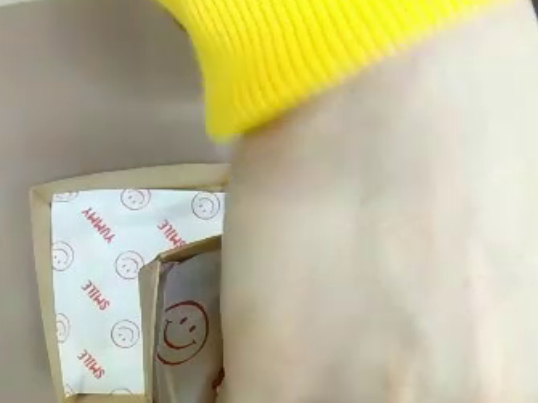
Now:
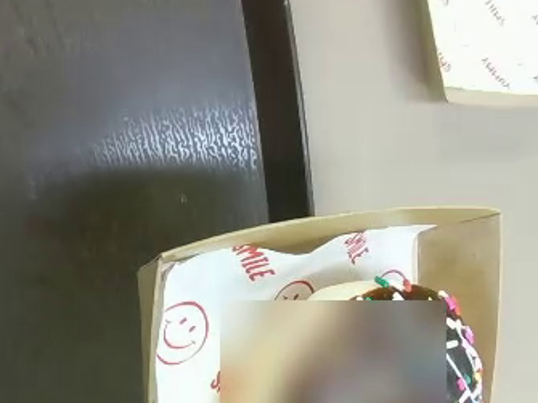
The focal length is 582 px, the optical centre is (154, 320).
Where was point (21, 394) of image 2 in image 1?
out of view
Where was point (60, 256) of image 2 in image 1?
out of view
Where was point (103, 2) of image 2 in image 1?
out of view
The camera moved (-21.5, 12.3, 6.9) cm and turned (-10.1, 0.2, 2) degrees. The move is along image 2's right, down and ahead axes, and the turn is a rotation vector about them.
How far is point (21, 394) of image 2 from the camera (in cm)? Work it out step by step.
In image 1: out of view, so can't triangulate
Depth: about 34.1 cm
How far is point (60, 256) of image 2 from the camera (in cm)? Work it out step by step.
In image 1: out of view, so can't triangulate
Depth: about 31.7 cm
